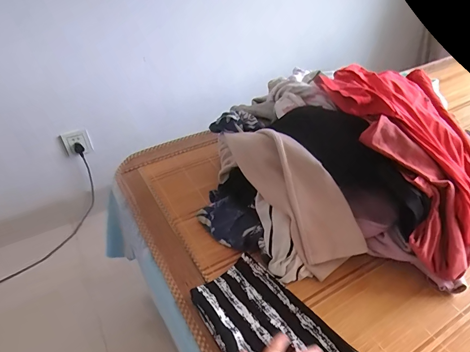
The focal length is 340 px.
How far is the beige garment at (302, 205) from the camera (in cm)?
60.1
